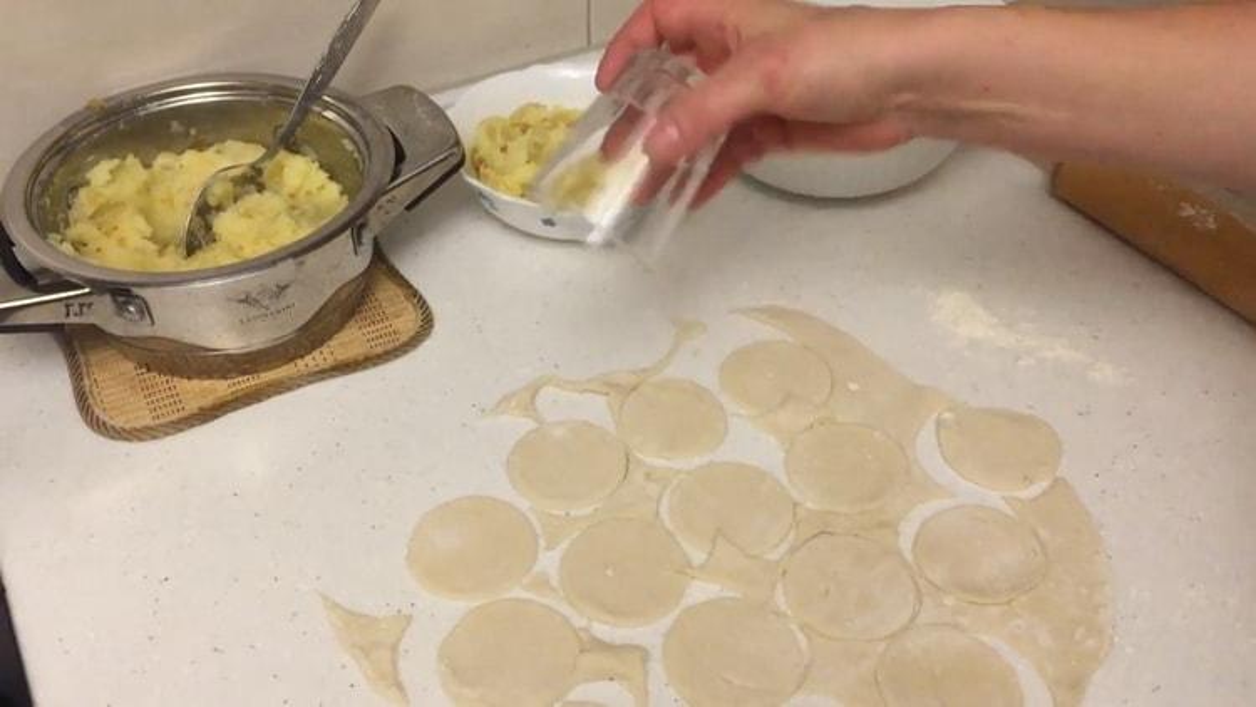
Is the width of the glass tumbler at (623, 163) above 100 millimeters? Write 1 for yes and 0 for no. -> 0
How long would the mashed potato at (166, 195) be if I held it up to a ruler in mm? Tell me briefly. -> 162 millimeters.
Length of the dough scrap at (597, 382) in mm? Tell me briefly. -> Best guess, 125 millimeters.
